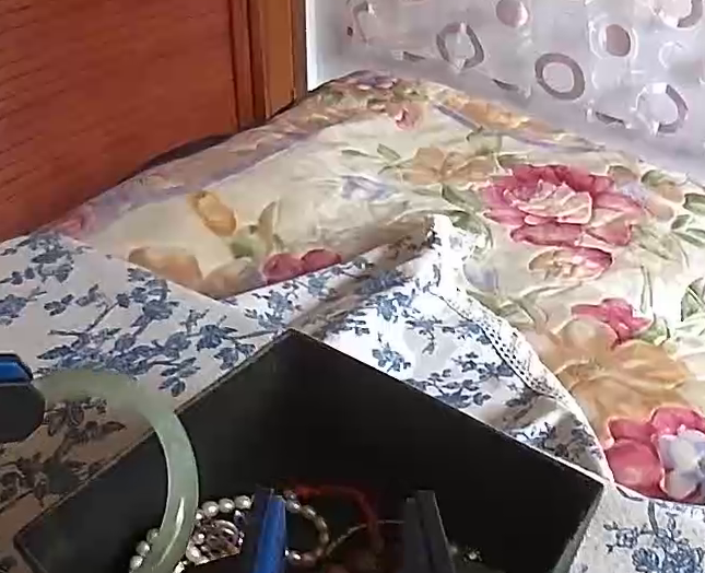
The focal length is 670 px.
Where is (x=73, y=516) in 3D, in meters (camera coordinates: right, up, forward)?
(-0.085, -0.069, 0.185)

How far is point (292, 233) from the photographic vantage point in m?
0.949

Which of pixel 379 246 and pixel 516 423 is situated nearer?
pixel 516 423

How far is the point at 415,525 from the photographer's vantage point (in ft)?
0.356

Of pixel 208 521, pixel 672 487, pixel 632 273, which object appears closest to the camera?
pixel 208 521

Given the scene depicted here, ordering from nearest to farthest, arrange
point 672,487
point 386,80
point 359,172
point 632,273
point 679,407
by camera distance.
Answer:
point 672,487 → point 679,407 → point 632,273 → point 359,172 → point 386,80

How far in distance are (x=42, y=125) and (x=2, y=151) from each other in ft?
0.263

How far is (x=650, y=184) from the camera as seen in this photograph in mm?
1119

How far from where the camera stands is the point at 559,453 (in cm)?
58.2

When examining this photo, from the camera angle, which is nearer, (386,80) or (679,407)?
(679,407)

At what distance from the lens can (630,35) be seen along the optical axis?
1723 mm

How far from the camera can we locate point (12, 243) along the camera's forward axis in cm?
42.6

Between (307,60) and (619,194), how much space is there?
5.064 feet

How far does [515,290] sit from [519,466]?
68.3 cm

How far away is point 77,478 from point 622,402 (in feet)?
1.896

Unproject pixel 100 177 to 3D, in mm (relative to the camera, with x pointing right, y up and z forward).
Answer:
(-427, 191, 1083)

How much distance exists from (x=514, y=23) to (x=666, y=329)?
1.402m

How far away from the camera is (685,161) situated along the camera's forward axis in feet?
5.908

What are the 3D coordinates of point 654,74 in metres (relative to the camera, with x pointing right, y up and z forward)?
(0.863, 0.623, 1.739)

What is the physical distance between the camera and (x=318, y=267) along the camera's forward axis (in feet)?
2.938

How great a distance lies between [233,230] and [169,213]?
9.0cm

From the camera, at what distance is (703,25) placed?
158.8cm

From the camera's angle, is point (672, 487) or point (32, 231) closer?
point (672, 487)
